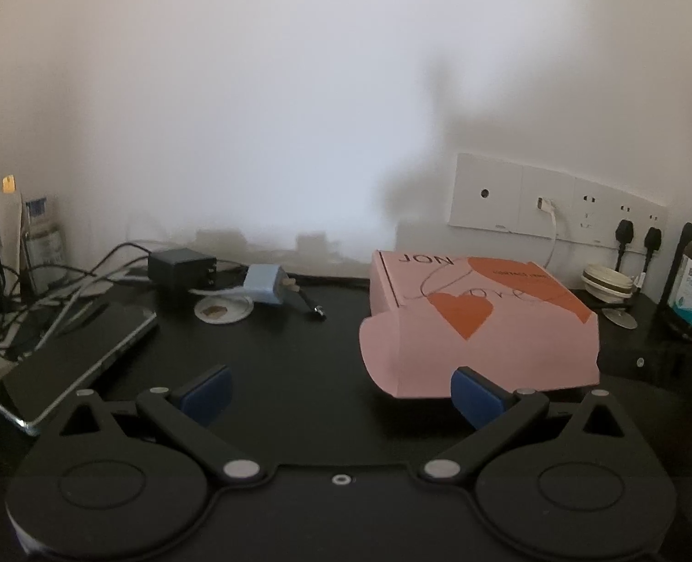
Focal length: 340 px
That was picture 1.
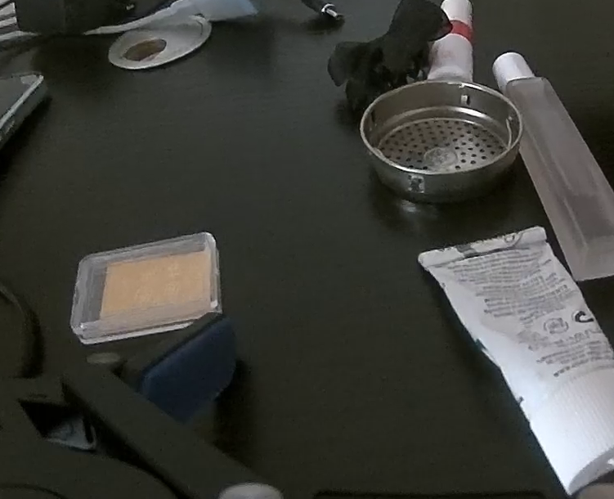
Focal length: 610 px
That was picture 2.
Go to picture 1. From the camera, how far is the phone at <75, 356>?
0.197 m
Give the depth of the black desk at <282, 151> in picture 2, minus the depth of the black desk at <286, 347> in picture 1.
-0.043 m
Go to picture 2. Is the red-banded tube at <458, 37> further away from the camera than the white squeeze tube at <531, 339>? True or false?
true
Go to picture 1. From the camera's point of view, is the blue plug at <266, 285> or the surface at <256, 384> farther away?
the blue plug at <266, 285>
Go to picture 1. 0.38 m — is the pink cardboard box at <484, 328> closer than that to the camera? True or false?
true
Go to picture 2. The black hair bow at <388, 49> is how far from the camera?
0.215 m
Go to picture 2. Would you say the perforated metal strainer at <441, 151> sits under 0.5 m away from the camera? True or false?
true
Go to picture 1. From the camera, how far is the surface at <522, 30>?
0.299 m
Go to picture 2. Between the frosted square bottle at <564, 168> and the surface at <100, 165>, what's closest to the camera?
the frosted square bottle at <564, 168>
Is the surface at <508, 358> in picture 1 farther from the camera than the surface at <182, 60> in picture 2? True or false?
false
